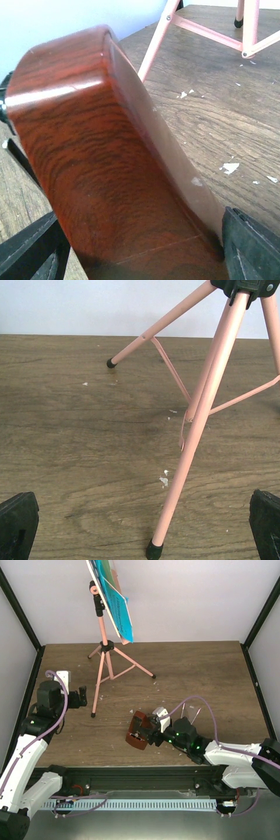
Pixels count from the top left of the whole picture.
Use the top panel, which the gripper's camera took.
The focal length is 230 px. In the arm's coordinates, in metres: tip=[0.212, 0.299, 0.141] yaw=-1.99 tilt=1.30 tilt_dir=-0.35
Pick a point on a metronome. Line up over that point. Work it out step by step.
Metronome: pixel (103, 163)
Going straight down, the gripper lands at: (147, 222)
Gap right in the image: about -0.002 m
Gap up in the image: about -0.005 m, after correcting for the viewing angle (in raw pixels, the point is above the landing spot)
Image right, in the arm's axes = (cos(yaw), sin(yaw)) = (cos(-1.99), sin(-1.99)) = (-0.407, -0.913)
Image up, in the arm's axes = (-sin(yaw), cos(yaw)) = (0.913, -0.407)
Move = gap right * image right + gap up * image up = -0.002 * (-0.407, -0.913) + (-0.005) * (0.913, -0.407) = (-0.004, 0.004) m
Target = tip + move = (0.212, 0.299) + (-0.004, 0.004) = (0.208, 0.303) m
Length of the move = sqrt((-0.004)^2 + 0.004^2) = 0.006 m
Lined up before the move (within 0.02 m)? 0.006 < 0.02, so yes
